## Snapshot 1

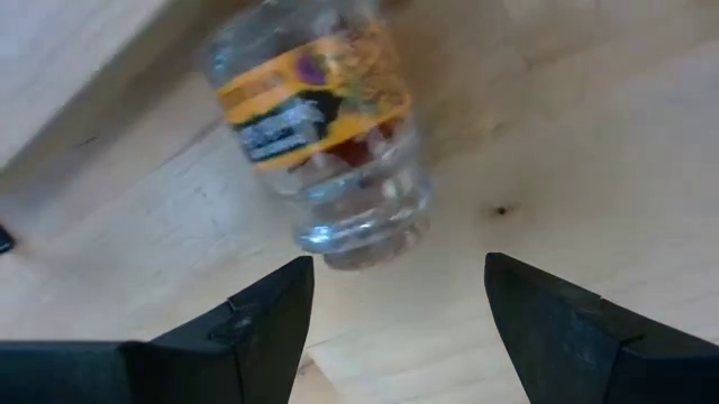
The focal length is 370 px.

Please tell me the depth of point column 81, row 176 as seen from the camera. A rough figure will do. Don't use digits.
one hundred thirty-two millimetres

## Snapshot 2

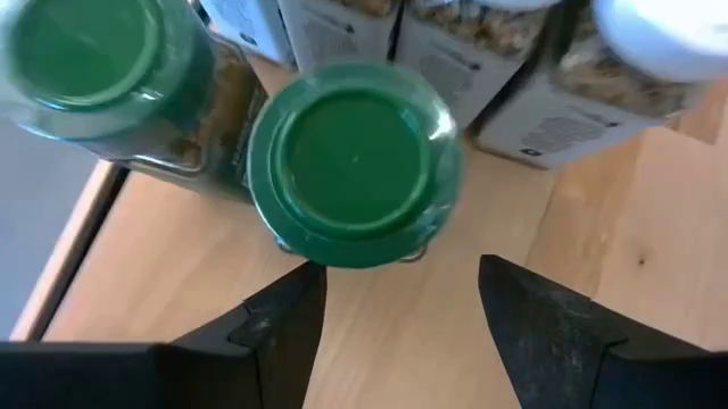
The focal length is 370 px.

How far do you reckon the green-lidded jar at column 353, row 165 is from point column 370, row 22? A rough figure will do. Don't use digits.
sixty-eight millimetres

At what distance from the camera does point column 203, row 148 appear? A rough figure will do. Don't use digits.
one hundred three millimetres

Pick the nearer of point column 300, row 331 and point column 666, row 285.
point column 300, row 331

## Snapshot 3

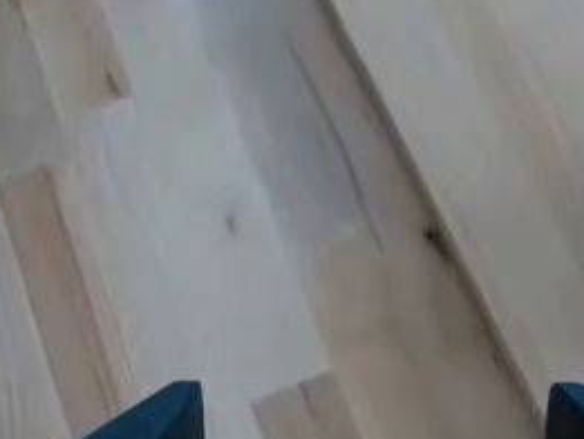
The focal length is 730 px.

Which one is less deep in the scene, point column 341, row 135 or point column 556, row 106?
point column 556, row 106

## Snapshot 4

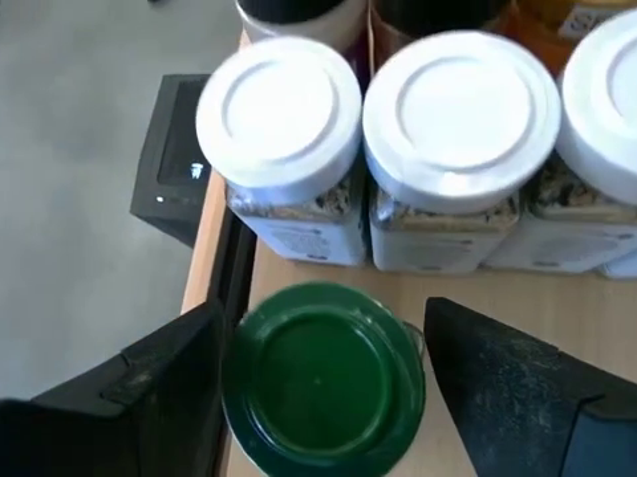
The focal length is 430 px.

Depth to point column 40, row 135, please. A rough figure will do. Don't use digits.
one thousand two hundred ninety-eight millimetres

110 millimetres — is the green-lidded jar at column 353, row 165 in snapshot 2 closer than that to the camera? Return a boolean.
true

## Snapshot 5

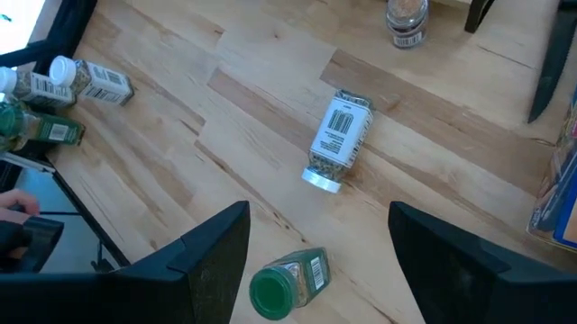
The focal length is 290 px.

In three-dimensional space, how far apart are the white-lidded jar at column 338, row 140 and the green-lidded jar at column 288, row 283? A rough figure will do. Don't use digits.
one hundred forty-nine millimetres

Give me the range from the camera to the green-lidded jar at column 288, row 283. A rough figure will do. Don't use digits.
two hundred fifty-two millimetres

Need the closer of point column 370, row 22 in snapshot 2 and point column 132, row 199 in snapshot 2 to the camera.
point column 370, row 22 in snapshot 2

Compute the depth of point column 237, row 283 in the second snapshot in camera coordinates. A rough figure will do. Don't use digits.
one hundred seventy-five millimetres

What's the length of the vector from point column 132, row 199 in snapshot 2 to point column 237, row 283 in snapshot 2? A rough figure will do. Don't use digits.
sixty-six millimetres

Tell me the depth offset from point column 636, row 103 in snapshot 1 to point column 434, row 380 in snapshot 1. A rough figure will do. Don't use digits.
fifty-one millimetres

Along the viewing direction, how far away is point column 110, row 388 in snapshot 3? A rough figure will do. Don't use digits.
three hundred fifty-two millimetres

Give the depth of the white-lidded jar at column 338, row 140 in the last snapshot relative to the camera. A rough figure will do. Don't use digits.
three hundred eight millimetres

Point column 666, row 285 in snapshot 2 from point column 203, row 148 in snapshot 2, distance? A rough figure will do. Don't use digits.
two hundred seventy millimetres

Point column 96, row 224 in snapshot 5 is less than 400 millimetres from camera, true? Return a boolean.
false

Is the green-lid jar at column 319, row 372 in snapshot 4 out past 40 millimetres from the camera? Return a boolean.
true

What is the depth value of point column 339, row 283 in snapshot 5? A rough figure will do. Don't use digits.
three hundred thirty-eight millimetres

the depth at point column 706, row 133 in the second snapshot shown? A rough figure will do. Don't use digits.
two hundred thirty-eight millimetres

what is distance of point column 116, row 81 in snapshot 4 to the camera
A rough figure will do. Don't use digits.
one thousand three hundred two millimetres

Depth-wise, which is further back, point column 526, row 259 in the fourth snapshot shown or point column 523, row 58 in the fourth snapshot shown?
point column 526, row 259 in the fourth snapshot shown

